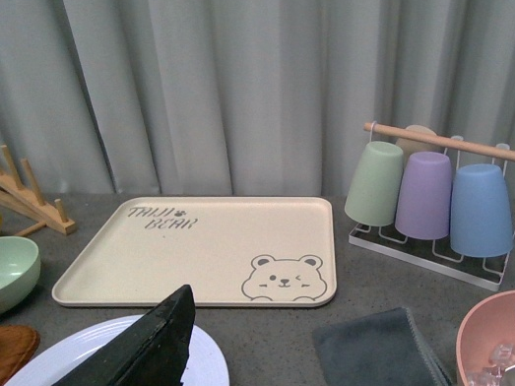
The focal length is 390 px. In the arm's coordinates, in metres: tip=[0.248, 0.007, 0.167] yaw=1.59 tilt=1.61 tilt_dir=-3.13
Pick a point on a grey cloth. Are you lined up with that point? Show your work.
Grey cloth: at (380, 363)
Going straight down, the gripper lands: below the image
Gap right in the image: about 0.057 m
Gap up in the image: about 0.218 m
Image right, in the arm's axes = (cos(yaw), sin(yaw)) = (cos(1.59), sin(1.59)) = (-0.019, 1.000)
Image up, in the arm's axes = (-sin(yaw), cos(yaw)) = (-1.000, -0.019)
Move = gap right * image right + gap up * image up = 0.057 * (-0.019, 1.000) + 0.218 * (-1.000, -0.019) = (-0.219, 0.053) m
New position = tip + move = (0.248, 0.007) + (-0.219, 0.053) = (0.029, 0.060) m
Length of the move = sqrt((-0.219)^2 + 0.053^2) = 0.225 m
Lined up (within 0.02 m)? 0.225 >= 0.02, so no
